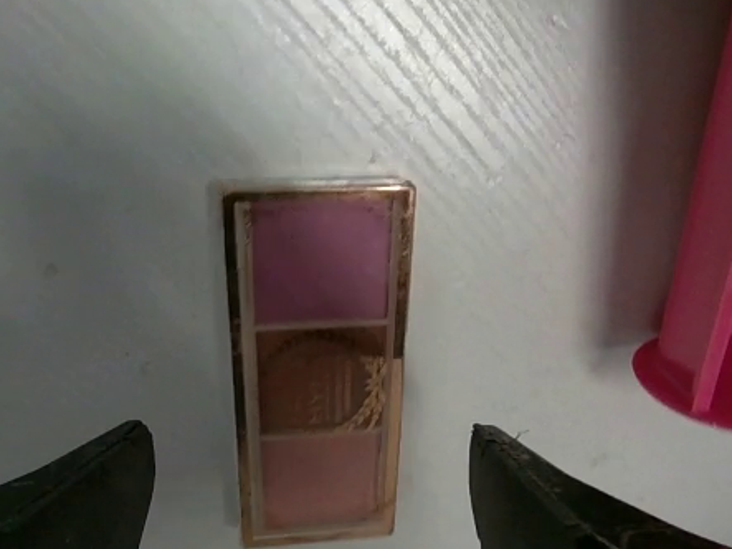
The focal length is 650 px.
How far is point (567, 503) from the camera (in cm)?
9.5
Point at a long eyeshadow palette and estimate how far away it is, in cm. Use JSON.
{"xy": [319, 250], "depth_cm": 15.8}
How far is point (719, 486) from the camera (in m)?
0.221
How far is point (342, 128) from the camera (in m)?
0.152
